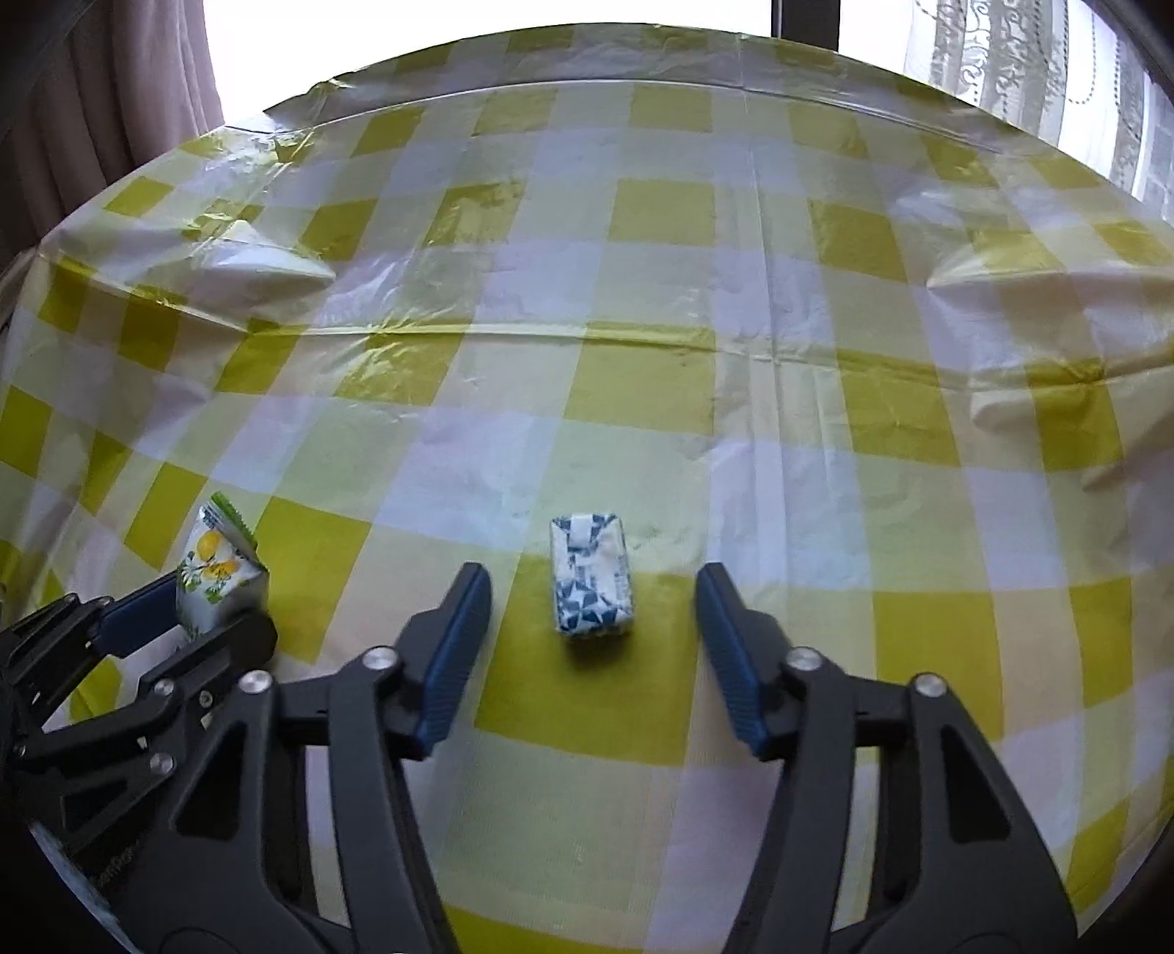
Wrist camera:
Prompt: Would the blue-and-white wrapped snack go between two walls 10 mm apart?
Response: nope

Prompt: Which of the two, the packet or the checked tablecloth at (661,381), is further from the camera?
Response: the checked tablecloth

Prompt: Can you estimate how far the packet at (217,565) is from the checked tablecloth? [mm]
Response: 173 mm

